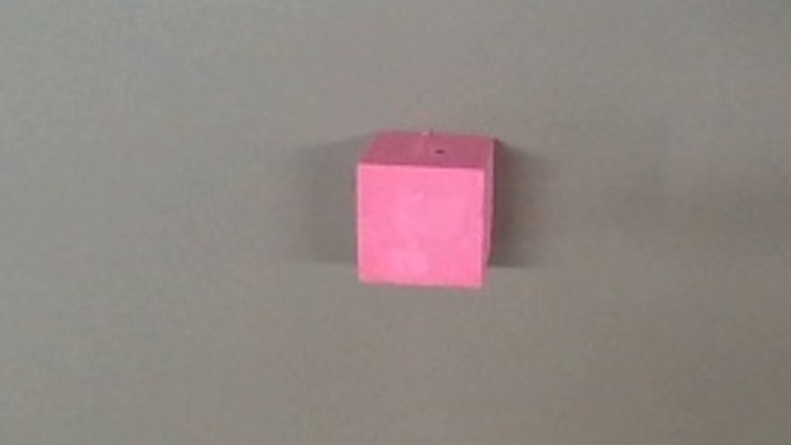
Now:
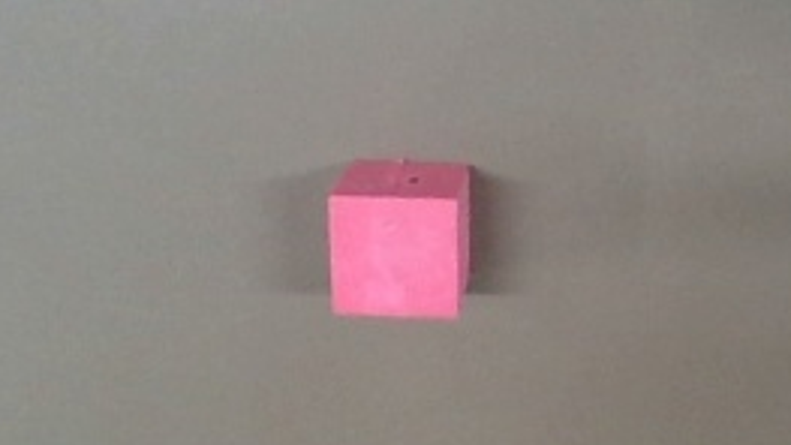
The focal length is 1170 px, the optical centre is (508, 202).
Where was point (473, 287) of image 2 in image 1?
[496, 259]
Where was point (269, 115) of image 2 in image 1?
[297, 85]
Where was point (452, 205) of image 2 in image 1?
[478, 177]
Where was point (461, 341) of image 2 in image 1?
[483, 312]
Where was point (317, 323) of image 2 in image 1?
[341, 291]
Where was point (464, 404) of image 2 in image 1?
[482, 376]
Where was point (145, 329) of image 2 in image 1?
[169, 295]
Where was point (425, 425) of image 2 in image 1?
[443, 396]
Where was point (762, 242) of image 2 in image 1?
[781, 220]
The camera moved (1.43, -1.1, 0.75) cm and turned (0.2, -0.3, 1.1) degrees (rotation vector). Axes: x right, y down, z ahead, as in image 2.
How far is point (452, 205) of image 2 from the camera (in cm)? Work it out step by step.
Same point in image 1: (478, 177)
Lens distortion: small
With the camera's turn undone = (478, 177) rotated by (-0.2, 0.3, -1.1) degrees = (484, 182)
Shift in x = 484 − 452 = 32 px
Pixels from centre = 484 − 508 = -24 px
Depth = (focal length × move right − pixels from centre × move ahead) ÷ shift = (1170 × 1.43 − (-24) × 0.75) ÷ 32 = (1673.1 − (-18)) ÷ 32 = 1691.1 ÷ 32 = 52.8 cm
